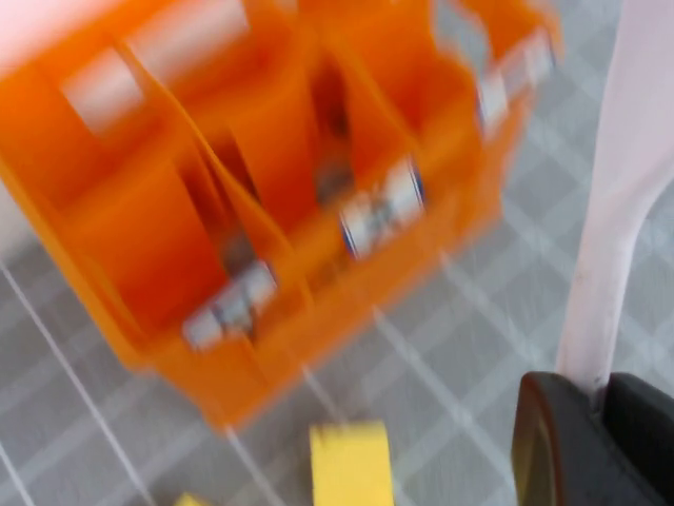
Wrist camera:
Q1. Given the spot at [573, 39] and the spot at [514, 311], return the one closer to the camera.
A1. spot at [514, 311]

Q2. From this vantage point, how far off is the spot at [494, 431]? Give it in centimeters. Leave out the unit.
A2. 32.6

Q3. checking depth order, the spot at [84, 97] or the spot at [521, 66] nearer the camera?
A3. spot at [521, 66]

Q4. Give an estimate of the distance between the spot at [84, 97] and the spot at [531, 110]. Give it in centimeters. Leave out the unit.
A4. 27.2

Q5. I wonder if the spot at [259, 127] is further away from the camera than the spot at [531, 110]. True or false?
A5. False

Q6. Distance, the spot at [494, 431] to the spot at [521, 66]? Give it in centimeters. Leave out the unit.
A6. 17.9

